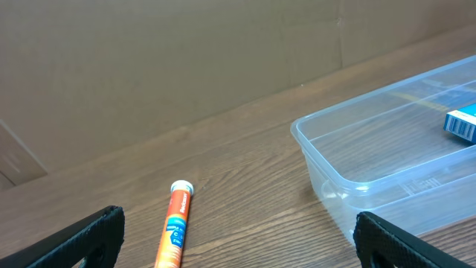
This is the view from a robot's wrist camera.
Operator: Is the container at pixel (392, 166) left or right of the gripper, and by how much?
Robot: right 20.0cm
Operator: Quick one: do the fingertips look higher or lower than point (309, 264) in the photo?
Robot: higher
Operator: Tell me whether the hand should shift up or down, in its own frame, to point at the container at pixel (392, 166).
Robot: down
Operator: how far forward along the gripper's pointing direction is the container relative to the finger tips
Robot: 19.3cm
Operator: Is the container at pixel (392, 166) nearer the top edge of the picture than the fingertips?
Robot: yes
